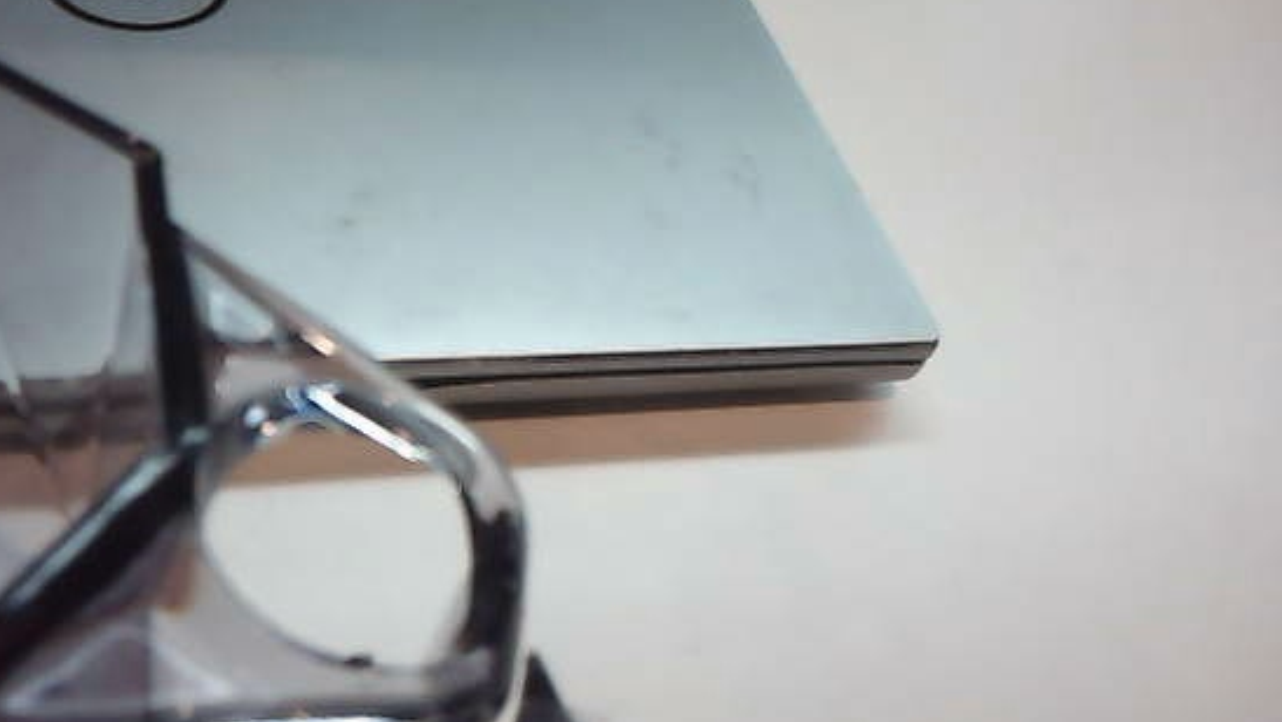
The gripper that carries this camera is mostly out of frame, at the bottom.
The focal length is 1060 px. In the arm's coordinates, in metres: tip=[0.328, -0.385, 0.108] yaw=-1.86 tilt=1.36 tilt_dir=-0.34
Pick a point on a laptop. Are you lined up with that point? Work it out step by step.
Laptop: pixel (451, 69)
Going straight down, the gripper lands: below the picture
Gap right in the picture ≈ -0.006 m
Gap up in the picture ≈ 0.172 m
Picture right, in the arm's axes = (cos(yaw), sin(yaw)) = (cos(-1.86), sin(-1.86)) = (-0.285, -0.958)
Picture up, in the arm's axes = (-sin(yaw), cos(yaw)) = (0.958, -0.285)
Move = gap right * picture right + gap up * picture up = -0.006 * (-0.285, -0.958) + 0.172 * (0.958, -0.285) = (0.166, -0.043) m
Target = tip + move = (0.328, -0.385) + (0.166, -0.043) = (0.494, -0.428) m
Length of the move = sqrt(0.166^2 + (-0.043)^2) = 0.171 m
Lined up (within 0.02 m)? 0.171 >= 0.02, so no
